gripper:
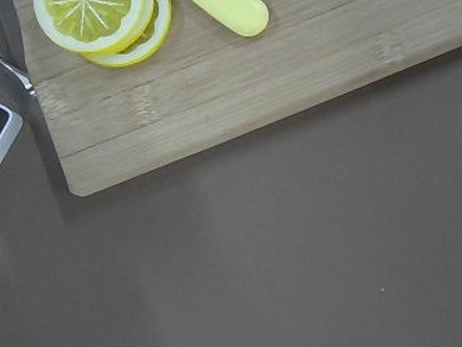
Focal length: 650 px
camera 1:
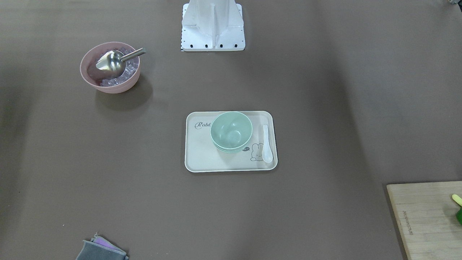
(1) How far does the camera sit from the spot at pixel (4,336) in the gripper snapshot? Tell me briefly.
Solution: It's roughly 355 mm from the lens.
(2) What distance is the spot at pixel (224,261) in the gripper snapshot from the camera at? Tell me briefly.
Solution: I'd estimate 348 mm.
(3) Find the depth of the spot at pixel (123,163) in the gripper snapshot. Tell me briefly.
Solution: Approximately 347 mm.
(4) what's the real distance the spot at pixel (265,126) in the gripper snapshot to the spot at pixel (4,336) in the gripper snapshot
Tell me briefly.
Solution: My estimate is 180 mm.
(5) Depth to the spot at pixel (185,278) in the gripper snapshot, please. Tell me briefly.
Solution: Roughly 349 mm.
